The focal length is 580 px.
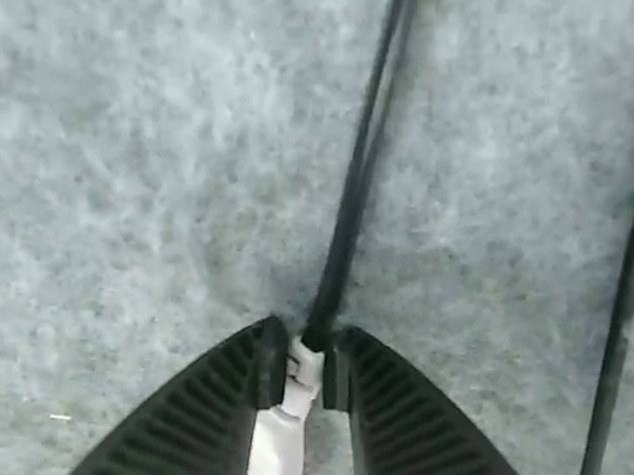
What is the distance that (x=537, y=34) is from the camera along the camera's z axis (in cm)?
9.8

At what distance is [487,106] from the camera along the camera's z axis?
0.337 feet

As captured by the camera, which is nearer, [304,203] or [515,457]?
[304,203]

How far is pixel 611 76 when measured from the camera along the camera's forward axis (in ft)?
0.330

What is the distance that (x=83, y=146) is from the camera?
0.352 ft

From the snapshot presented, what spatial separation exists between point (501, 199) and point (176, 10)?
6.7 centimetres

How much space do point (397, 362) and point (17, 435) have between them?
8.8 cm

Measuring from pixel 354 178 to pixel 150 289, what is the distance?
0.047 m

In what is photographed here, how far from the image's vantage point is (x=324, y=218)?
0.111 m

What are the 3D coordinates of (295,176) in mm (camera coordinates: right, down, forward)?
(-4, -11, 108)

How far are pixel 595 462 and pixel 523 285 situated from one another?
5.1 centimetres

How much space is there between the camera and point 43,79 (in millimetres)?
103

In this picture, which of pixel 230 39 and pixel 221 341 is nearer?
pixel 230 39

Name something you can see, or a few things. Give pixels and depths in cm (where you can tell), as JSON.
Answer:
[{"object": "small white plug", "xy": [280, 451], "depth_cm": 12.6}, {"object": "thin black cord", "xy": [358, 177]}, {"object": "grey tabletop", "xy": [88, 167], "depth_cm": 10.9}]

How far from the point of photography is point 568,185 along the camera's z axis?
10.8 cm

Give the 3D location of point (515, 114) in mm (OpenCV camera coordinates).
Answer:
(36, -22, 103)

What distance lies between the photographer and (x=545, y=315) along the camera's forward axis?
118mm
